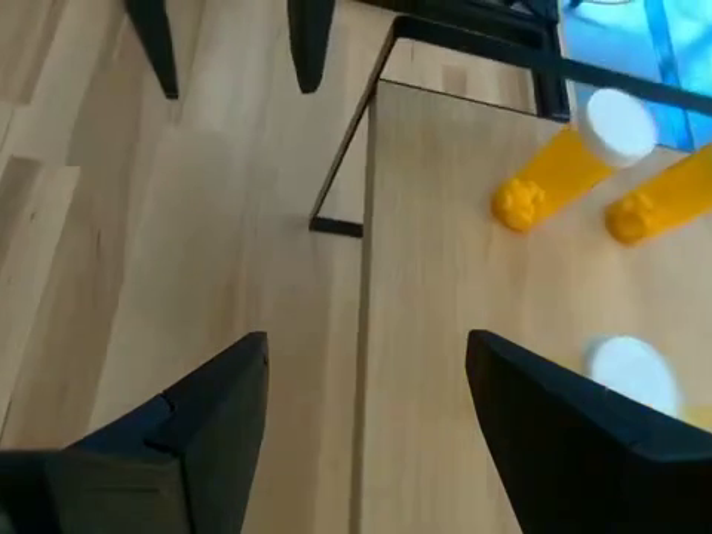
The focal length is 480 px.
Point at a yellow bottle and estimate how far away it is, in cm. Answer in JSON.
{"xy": [602, 146], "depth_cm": 15.3}
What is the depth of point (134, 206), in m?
0.322
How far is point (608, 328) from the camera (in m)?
0.202
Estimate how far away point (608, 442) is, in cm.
6.1
